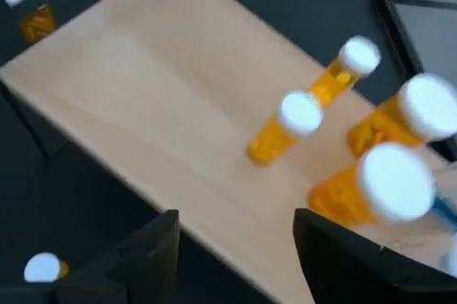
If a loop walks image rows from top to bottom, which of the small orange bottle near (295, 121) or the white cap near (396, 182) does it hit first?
the small orange bottle

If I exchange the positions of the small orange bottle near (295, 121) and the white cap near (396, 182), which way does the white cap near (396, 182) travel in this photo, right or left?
left

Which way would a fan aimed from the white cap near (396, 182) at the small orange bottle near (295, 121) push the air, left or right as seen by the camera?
left

